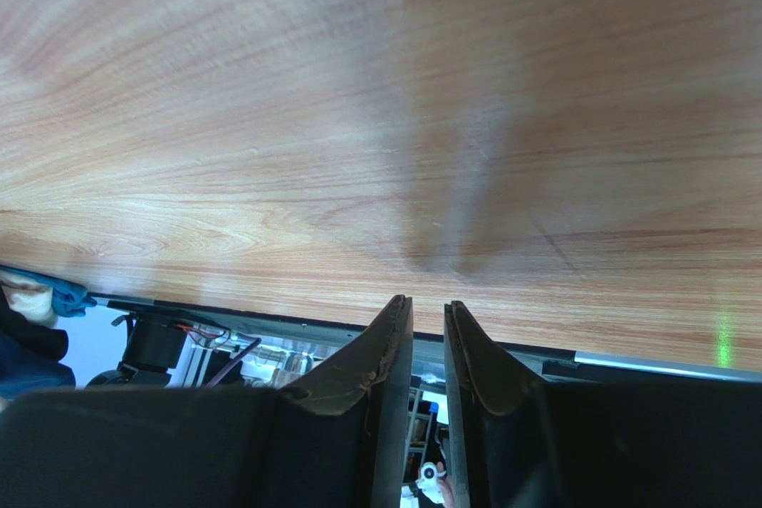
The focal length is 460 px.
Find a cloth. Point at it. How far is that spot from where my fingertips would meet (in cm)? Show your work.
Where the fingertips would meet: at (425, 303), depth ~ 14.9 cm
Cloth: at (30, 295), depth ~ 45.8 cm
Forward = object depth - fingertip depth = 45.8 - 14.9 = 30.9 cm
Right of the fingertips ~ -40.0 cm
Down from the fingertips ~ 2.8 cm
Distance = sqrt(forward**2 + right**2 + down**2) = sqrt(30.9**2 + (-40.0)**2 + 2.8**2) = 50.6 cm
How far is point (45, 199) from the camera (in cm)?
15.2
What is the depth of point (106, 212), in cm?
15.6
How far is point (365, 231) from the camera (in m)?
0.120
